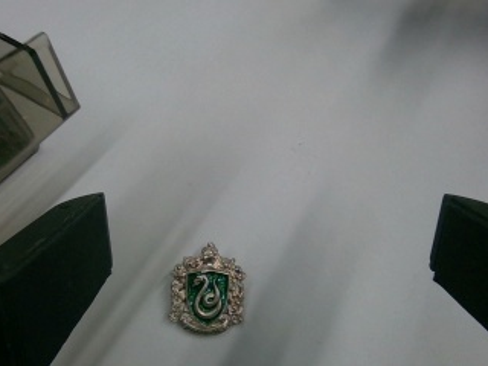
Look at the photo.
Determine whether the silver-and-green crest badge is narrower than 6.5 cm. Return a boolean. Answer: true
For this image, determine the depth of the silver-and-green crest badge. [cm] Reply in plain English. Answer: The silver-and-green crest badge sits 15.0 cm from the camera.
